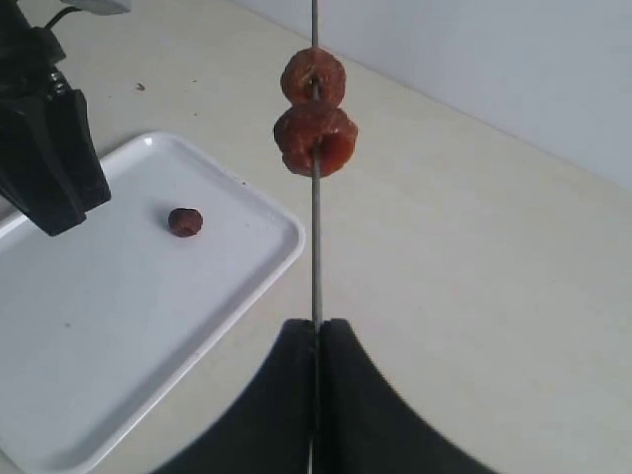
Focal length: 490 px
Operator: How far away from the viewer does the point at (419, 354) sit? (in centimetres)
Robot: 38.8 centimetres
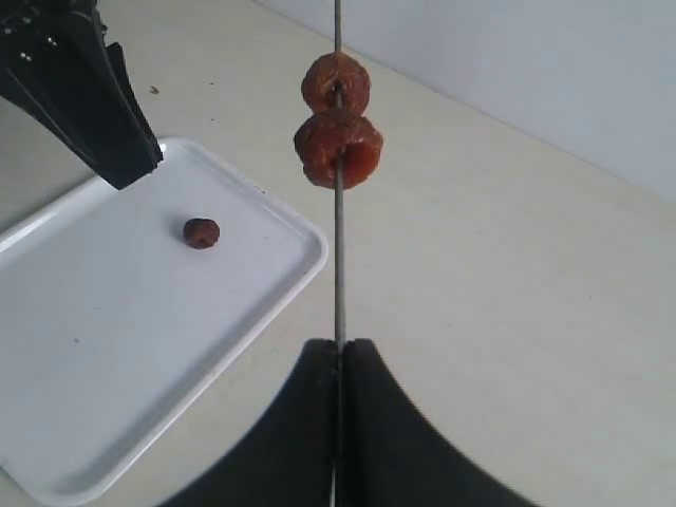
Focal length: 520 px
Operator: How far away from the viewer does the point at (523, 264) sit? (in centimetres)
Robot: 45.8 centimetres
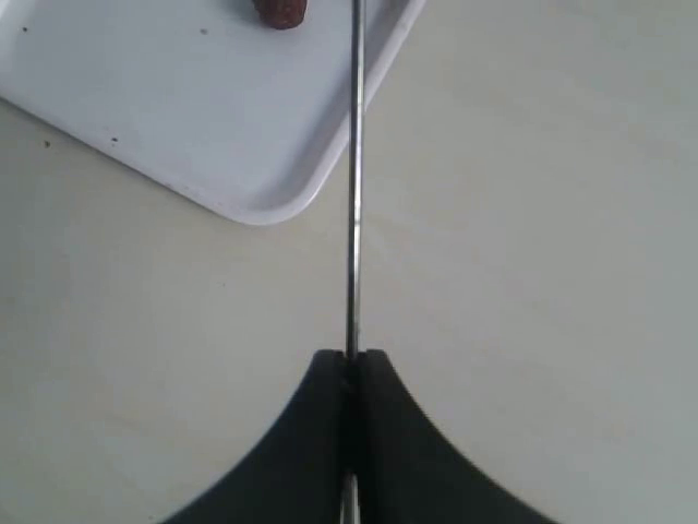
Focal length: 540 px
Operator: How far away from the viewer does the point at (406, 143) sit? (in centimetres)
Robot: 24.6 centimetres
